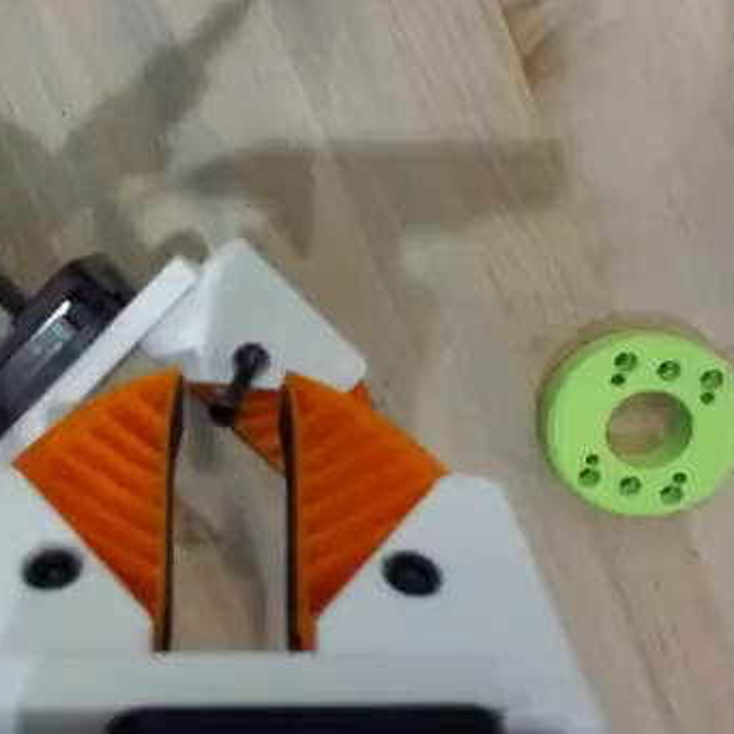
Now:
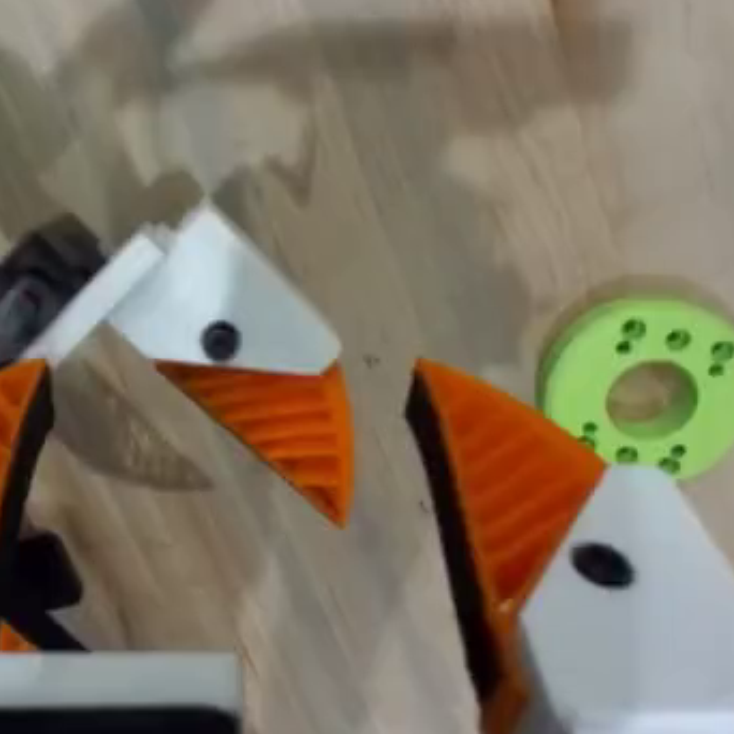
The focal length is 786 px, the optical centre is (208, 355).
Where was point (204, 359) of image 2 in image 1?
[238, 378]
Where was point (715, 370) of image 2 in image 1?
[706, 398]
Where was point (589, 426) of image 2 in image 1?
[591, 457]
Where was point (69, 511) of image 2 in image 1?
hidden
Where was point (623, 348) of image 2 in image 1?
[617, 380]
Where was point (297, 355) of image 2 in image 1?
[328, 372]
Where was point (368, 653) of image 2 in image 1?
hidden
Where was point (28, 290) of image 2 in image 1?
[69, 315]
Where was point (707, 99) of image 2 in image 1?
[672, 149]
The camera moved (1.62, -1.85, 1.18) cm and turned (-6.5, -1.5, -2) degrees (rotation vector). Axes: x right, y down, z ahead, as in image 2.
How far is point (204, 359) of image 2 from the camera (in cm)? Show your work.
Same point in image 1: (238, 378)
Lens distortion: small
Without the rotation = (238, 378) rotated by (6.5, 1.5, 2) degrees = (260, 290)
Shift in y = 290 - 359 = -69 px
Pixels from centre = 290 - 355 = -65 px
Depth = (focal length * move down - pixels from centre * move ahead) / shift = (786 * (-1.85) - (-65) * 1.18) / (-69) = (-1454.1 - (-76.7)) / (-69) = -1377.4 / (-69) = 20.0 cm
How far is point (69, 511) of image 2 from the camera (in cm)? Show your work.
Same point in image 1: hidden, so can't triangulate
Estimated depth ~ 43.6 cm
